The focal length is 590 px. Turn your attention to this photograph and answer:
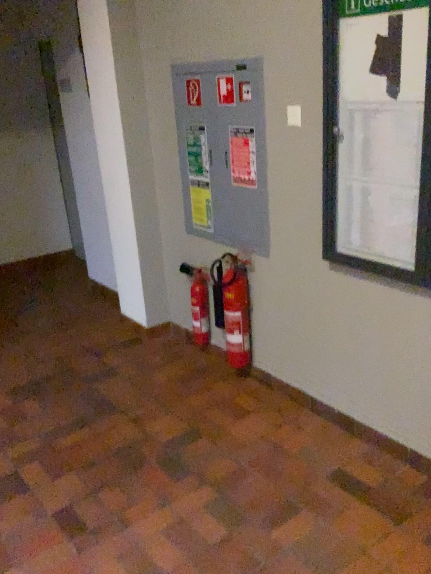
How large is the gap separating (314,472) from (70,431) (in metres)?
1.28

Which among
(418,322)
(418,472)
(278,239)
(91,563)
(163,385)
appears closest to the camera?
(91,563)

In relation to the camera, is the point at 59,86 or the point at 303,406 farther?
the point at 59,86

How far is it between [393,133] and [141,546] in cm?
186

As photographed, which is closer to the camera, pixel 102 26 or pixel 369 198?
pixel 369 198

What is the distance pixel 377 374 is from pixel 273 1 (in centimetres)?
170

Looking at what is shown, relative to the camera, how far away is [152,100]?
11.8 ft

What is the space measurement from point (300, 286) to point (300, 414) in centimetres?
68

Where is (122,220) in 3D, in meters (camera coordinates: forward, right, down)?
(3.93, -0.62, -0.44)

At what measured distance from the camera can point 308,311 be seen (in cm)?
290

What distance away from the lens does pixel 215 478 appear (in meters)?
2.62

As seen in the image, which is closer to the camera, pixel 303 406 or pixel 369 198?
pixel 369 198

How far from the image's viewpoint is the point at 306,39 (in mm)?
2453

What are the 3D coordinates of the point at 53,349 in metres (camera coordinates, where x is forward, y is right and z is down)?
(4.04, -1.11, 0.43)

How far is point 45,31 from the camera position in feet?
15.1

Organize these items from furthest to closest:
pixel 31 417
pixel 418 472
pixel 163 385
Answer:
pixel 163 385 > pixel 31 417 > pixel 418 472

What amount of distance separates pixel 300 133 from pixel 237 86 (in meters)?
0.49

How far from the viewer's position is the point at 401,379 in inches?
98.7

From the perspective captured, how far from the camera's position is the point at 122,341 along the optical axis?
4.07m

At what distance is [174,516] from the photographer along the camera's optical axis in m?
2.41

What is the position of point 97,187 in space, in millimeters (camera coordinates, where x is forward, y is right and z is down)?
(4492, -895, -753)

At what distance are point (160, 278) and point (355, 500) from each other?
6.81 ft

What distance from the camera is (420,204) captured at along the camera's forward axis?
2192mm
